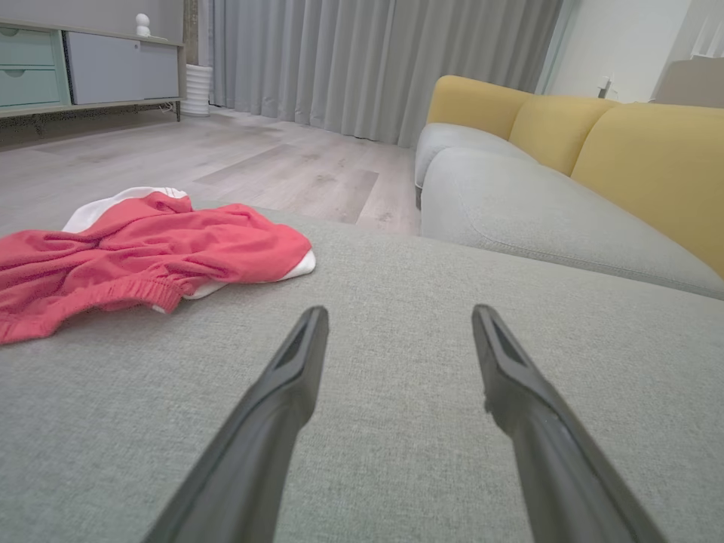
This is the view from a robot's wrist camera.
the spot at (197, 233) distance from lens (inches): 13.0
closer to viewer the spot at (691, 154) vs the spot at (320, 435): spot at (320, 435)
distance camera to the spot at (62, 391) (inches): 7.8
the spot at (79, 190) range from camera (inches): 55.6
